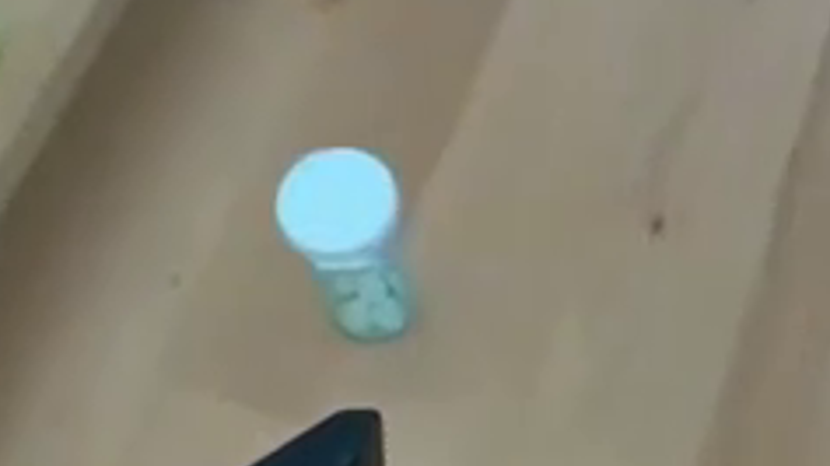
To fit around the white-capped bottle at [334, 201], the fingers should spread 21 millimeters.
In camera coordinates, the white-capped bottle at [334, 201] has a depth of 251 millimeters.
